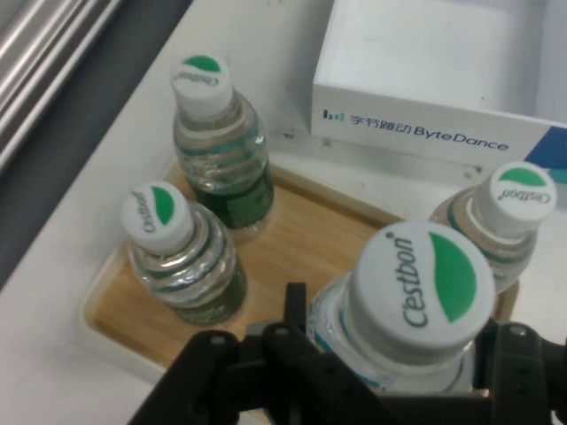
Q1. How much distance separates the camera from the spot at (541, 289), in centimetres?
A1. 42.5 cm

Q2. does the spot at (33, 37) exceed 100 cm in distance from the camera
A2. no

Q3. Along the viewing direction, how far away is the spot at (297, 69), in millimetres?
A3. 517 mm

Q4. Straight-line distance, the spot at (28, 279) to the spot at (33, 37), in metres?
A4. 0.281 m

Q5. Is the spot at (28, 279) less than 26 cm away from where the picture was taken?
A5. no

